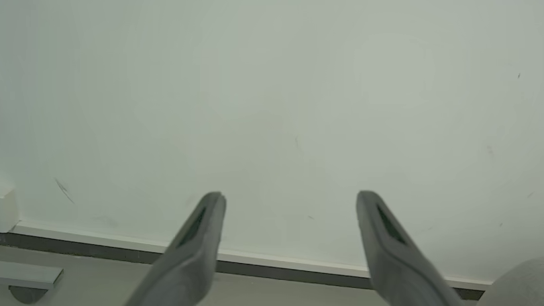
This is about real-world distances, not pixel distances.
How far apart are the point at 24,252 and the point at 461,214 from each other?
1.019 m

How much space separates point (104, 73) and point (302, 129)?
0.384m

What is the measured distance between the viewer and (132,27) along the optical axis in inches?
22.99

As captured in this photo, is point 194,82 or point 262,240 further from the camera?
point 262,240

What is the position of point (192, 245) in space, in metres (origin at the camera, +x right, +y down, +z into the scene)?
(-0.021, 0.024, 0.085)

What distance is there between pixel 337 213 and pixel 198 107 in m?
0.386

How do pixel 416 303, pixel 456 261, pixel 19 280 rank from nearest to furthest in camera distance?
1. pixel 416 303
2. pixel 19 280
3. pixel 456 261

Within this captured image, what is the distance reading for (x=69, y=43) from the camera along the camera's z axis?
0.591 meters

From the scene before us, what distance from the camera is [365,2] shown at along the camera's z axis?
57.7 cm

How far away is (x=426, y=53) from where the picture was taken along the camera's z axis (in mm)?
613

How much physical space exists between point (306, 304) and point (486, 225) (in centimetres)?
48.9

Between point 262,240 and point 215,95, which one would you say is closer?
point 215,95

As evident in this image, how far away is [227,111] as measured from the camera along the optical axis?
64.7 cm

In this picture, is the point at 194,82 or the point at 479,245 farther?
the point at 479,245

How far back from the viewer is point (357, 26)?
0.592 meters

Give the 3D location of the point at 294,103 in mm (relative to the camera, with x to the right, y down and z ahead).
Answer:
(45, -95, 644)

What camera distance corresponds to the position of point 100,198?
713mm

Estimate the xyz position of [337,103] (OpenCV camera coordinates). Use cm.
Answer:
(12.8, -9.6, 64.7)

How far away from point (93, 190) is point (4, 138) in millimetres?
192

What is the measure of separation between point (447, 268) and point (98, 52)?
3.093 feet

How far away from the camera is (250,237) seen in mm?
769

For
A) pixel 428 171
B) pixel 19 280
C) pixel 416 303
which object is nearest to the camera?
pixel 416 303

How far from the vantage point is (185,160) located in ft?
2.244
